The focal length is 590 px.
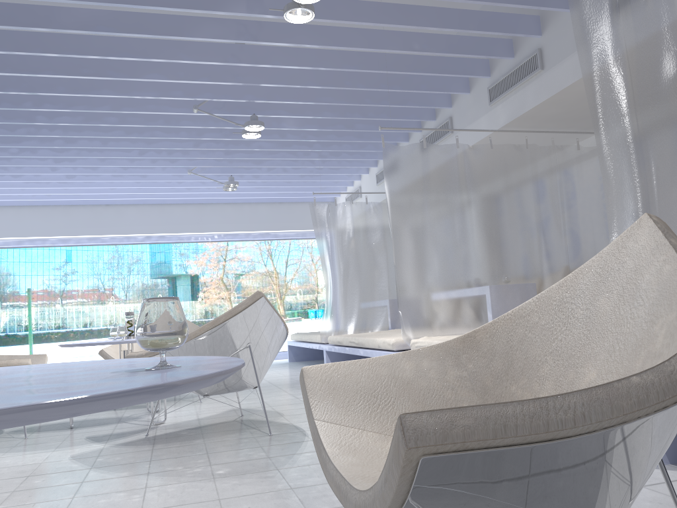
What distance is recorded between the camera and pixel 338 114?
553 cm

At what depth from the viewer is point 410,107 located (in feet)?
18.8

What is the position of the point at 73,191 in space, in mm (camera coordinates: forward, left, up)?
(7781, 3514, 829)

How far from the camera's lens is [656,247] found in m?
1.15

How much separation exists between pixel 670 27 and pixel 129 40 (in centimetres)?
331

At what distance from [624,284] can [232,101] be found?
4.59 meters

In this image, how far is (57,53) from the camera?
12.8 ft

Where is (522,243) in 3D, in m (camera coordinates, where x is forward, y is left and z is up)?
(4.61, -1.45, 0.08)

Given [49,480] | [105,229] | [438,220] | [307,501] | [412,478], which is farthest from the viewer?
[105,229]

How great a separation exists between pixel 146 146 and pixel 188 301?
4840 millimetres

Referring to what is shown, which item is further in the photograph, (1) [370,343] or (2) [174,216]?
(2) [174,216]

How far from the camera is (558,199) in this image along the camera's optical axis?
4.73m

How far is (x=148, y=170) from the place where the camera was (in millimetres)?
7051

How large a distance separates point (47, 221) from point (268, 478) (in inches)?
290

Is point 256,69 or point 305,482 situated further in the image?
point 256,69

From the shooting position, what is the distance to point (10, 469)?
2.66 meters

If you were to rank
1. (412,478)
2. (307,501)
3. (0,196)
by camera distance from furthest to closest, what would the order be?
(0,196)
(307,501)
(412,478)

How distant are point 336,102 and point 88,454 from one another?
346 centimetres

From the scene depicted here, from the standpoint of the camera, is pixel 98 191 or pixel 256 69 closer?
pixel 256 69

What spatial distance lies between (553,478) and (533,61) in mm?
4018

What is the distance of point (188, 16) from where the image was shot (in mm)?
3823

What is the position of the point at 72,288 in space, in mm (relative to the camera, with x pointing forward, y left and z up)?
(9946, 4514, -589)

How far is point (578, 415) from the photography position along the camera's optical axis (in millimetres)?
668
